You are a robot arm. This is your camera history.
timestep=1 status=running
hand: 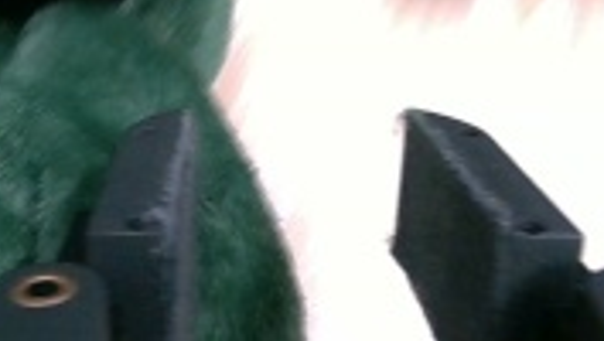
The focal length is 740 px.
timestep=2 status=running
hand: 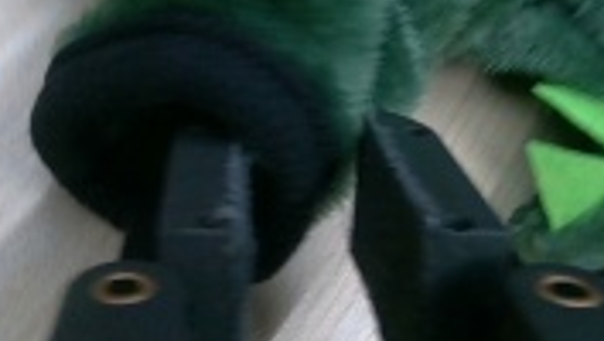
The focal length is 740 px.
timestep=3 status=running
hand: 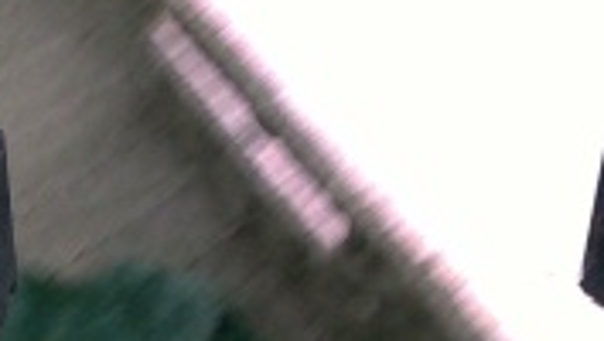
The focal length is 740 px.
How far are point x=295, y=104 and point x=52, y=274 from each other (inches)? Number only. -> 5.3
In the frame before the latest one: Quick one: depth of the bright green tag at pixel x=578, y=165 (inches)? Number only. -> 5.0
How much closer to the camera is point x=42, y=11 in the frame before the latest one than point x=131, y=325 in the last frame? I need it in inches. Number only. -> 4.6
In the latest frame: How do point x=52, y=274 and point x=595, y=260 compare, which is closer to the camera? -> point x=595, y=260
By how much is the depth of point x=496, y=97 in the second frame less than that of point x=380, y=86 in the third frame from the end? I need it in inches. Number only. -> 1.9
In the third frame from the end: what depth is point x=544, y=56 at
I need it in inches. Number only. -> 8.4
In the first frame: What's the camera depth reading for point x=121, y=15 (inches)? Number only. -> 4.5
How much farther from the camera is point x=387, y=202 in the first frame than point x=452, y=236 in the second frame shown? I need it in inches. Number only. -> 4.1
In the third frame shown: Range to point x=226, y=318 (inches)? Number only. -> 9.8
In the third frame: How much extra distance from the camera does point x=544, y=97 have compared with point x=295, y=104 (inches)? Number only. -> 5.5
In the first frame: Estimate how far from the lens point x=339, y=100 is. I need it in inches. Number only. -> 7.4
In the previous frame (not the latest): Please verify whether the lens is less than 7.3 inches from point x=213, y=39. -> Yep.
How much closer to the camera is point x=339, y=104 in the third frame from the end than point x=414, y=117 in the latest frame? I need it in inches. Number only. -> 4.1
